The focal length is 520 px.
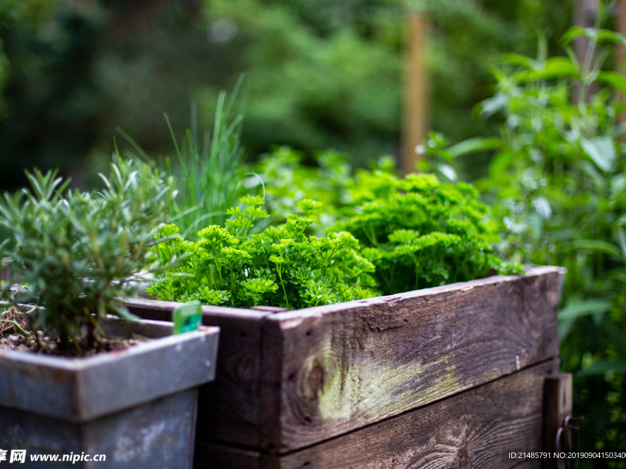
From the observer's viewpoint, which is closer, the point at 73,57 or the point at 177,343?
the point at 177,343

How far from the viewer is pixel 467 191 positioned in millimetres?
1398

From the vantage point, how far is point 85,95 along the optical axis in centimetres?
995

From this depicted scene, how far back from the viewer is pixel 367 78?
30.6ft

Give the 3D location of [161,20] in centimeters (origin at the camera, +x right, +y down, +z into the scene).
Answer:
(-321, -453, 1101)

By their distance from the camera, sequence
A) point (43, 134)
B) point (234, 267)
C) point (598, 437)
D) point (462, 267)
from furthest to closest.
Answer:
1. point (43, 134)
2. point (598, 437)
3. point (462, 267)
4. point (234, 267)

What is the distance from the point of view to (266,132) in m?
9.09

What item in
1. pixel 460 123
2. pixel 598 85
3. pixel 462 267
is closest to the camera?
pixel 462 267

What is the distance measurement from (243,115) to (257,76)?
8995 millimetres

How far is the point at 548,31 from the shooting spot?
5.41 metres

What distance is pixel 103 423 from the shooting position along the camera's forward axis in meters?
0.66

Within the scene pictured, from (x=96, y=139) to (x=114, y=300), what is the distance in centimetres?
1044

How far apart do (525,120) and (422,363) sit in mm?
1449

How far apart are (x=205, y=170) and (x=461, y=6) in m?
8.09

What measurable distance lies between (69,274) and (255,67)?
10.1 m

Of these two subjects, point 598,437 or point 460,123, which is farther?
point 460,123

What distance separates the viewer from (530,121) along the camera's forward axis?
2059 mm

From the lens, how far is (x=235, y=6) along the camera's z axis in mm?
10460

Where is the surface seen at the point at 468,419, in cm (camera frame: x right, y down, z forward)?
(35, 42, 118)

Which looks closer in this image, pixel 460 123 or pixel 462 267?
pixel 462 267

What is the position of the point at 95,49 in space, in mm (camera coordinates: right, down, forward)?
(-4298, -3659, 10310)

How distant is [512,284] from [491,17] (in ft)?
26.4

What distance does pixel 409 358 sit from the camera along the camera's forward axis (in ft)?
3.38
